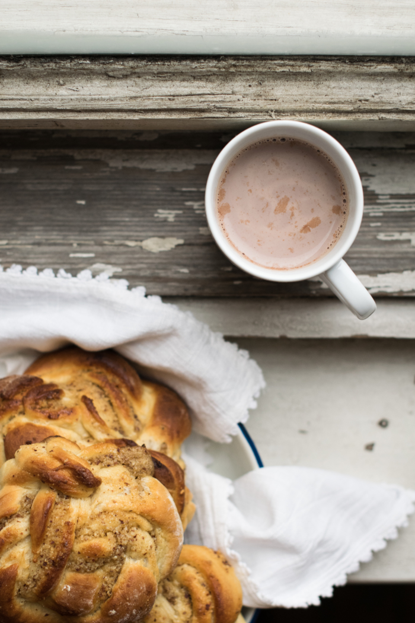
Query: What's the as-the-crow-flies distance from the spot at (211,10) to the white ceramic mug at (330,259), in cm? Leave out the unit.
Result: 15.2
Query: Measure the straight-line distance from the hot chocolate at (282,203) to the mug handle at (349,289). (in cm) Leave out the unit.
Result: 6.1
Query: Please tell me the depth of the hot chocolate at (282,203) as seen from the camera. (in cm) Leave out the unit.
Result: 35.8
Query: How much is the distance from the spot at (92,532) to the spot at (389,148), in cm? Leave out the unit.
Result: 28.2
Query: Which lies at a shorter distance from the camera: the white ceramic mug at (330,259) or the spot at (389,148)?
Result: white ceramic mug at (330,259)
